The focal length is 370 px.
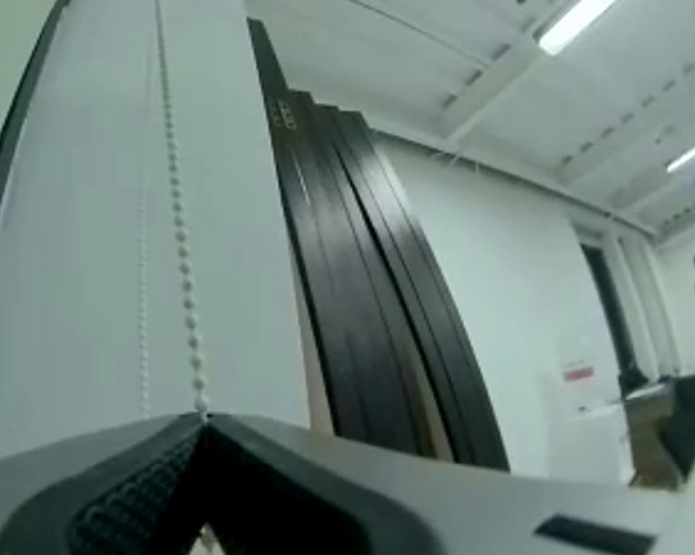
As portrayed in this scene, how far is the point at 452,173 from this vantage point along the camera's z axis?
309.2cm

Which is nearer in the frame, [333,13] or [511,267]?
[333,13]

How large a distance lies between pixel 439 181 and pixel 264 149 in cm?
274.9

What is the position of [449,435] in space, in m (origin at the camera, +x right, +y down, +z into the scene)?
(0.184, 0.266, 0.658)

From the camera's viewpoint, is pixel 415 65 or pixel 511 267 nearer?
pixel 415 65

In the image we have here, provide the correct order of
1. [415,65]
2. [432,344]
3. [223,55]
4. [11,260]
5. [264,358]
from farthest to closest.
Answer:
[415,65] > [432,344] > [223,55] > [264,358] > [11,260]

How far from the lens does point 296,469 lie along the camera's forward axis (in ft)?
0.256

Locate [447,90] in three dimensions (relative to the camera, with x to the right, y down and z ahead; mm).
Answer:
(788, -1307, 2618)

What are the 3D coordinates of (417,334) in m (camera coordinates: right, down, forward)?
(0.124, 0.099, 0.689)

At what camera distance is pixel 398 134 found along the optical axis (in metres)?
2.683

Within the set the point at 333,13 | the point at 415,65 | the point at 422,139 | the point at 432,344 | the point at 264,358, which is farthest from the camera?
the point at 422,139

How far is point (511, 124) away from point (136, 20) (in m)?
3.281

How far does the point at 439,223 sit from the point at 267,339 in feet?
8.309

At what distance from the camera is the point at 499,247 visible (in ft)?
10.007

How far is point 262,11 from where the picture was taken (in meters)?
1.650

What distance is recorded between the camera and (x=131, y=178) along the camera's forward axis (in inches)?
10.53

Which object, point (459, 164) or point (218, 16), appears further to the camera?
point (459, 164)

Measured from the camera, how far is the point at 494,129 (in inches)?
119.82

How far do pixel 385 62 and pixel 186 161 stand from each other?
233.3cm

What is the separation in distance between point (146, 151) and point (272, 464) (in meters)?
0.303

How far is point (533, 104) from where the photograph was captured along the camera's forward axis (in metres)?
2.864

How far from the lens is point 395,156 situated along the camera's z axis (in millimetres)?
2722

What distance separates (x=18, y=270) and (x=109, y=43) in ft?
0.938
